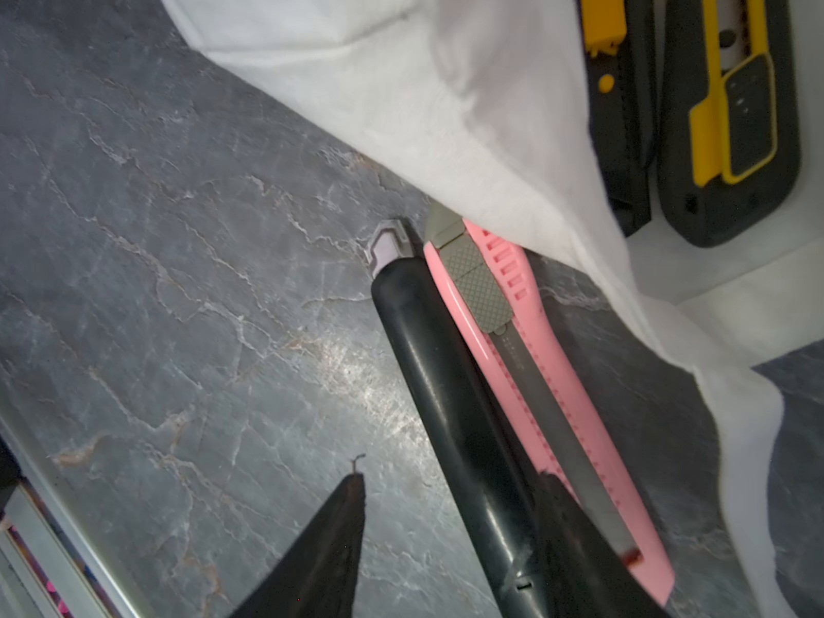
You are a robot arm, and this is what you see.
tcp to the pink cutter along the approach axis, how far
5.6 cm
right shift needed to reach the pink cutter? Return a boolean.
true
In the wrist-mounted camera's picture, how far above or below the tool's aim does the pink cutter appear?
4.6 cm up
